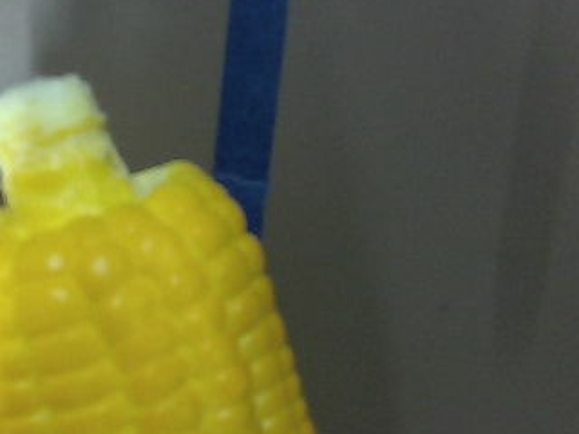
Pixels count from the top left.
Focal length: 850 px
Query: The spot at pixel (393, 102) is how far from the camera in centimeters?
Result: Its depth is about 16.3 centimeters.
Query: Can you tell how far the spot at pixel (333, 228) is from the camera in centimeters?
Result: 16.7 centimeters from the camera.
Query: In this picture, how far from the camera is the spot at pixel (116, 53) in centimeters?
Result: It's 15.4 centimeters away.
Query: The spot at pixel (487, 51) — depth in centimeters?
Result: Estimated at 16.3 centimeters.
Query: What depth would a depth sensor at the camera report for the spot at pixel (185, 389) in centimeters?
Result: It's about 11.7 centimeters away.
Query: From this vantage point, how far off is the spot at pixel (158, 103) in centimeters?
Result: 15.7 centimeters, roughly.
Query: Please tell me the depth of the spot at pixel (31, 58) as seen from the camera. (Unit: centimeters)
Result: 15.3 centimeters.
